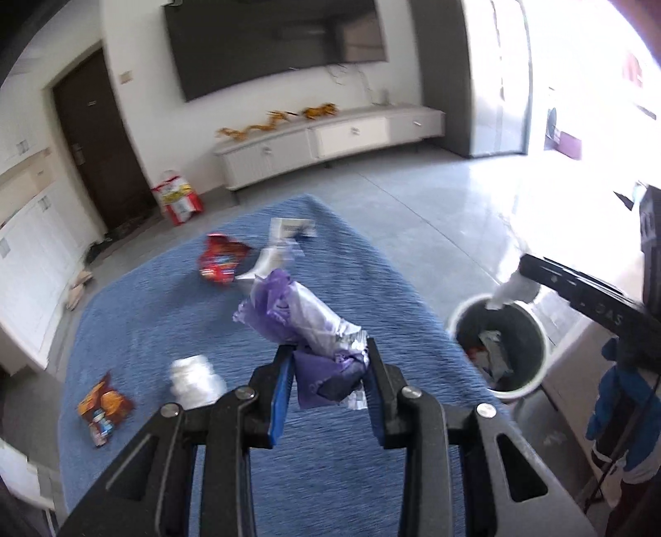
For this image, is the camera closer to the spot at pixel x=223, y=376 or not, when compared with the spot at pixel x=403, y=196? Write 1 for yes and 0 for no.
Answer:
1
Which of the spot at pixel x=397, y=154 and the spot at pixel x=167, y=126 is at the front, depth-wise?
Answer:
spot at pixel x=167, y=126
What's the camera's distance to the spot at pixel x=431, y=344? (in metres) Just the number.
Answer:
0.23
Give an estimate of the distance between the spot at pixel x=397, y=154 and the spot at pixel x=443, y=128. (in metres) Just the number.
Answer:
0.52
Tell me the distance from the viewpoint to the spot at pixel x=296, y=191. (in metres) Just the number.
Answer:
1.61
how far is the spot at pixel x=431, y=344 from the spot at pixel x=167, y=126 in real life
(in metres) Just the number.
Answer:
1.99
